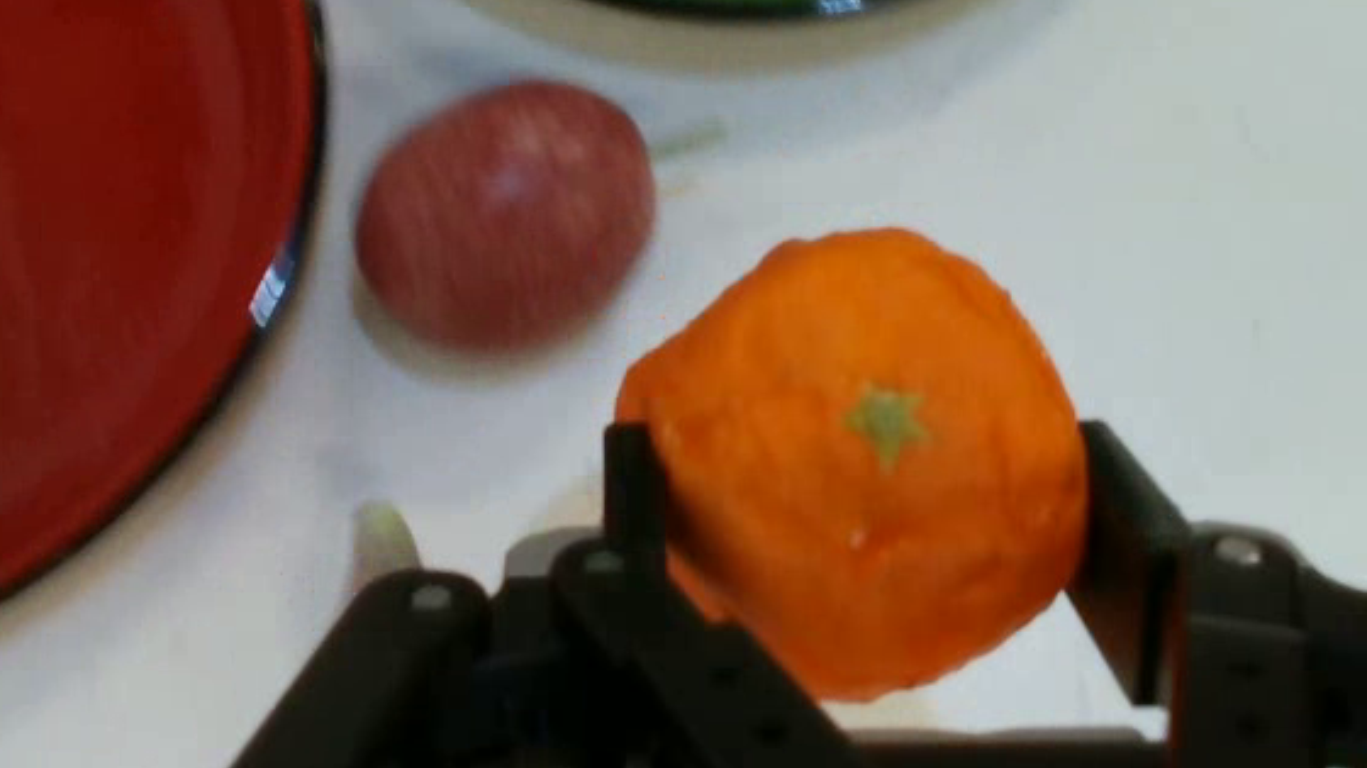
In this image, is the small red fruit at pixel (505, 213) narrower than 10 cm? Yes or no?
Yes.

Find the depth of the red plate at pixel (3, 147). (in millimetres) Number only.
361

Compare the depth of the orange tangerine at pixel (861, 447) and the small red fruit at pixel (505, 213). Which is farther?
small red fruit

